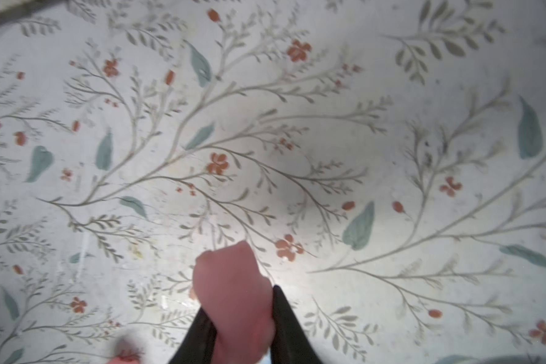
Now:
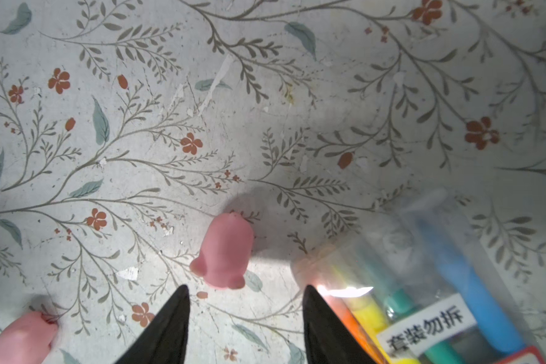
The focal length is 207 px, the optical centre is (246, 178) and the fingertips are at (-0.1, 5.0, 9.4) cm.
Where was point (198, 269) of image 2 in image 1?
out of view
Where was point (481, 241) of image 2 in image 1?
[316, 335]
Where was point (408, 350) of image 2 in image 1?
out of view
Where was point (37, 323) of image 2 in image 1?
out of view
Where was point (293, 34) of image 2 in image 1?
[127, 205]
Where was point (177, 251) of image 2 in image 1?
out of view
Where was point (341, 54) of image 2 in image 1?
[165, 212]
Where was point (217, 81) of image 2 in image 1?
[83, 253]
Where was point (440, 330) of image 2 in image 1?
out of view
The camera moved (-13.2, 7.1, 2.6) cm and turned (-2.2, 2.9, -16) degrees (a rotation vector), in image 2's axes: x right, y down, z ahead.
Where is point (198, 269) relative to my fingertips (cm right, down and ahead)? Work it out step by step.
Same point in image 1: out of view, so can't triangulate
Depth ≈ 11.9 cm
Right of the camera ≈ -2.7 cm
Down from the camera ≈ 4.9 cm
Offset = (right, down, depth) - fingertips = (-2.7, 4.9, 11.9) - (-0.1, 5.0, 9.4) = (-2.6, -0.1, 2.5) cm
Would the fingertips close on that exact spot? no
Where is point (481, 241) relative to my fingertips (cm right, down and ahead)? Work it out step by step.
Same point in image 1: (316, 335)
Lens distortion: small
Corrected for the turn = (316, 335) rotated by (2.2, -2.9, 16) degrees = (260, 333)
Disparity in x = 260 - 481 = -221 px
Pixels from centre = 260 - 246 = 14 px
Depth = (focal length * move right - pixels from centre * move ahead) / disparity = (207 * (-13.2) - 14 * 2.6) / (-221) = (-2732.4 - 36.4) / (-221) = -2768.8 / (-221) = 12.5 cm
Right of the camera ≈ 14.2 cm
Down from the camera ≈ 3.6 cm
Offset = (right, down, depth) - fingertips = (14.2, 3.6, 12.5) - (-0.1, 5.0, 9.4) = (14.3, -1.4, 3.1) cm
Would the fingertips close on that exact spot? no
